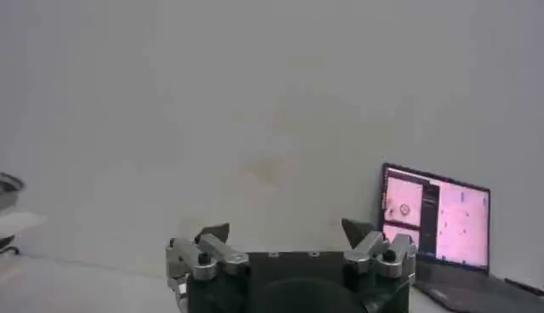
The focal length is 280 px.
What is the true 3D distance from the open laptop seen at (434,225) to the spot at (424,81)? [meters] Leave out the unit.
0.404

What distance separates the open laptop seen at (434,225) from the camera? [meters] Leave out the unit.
0.752

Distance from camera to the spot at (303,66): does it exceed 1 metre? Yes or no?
no

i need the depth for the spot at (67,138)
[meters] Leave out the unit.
0.642

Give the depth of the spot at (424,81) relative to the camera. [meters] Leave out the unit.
0.780

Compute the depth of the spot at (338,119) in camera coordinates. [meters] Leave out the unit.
0.739

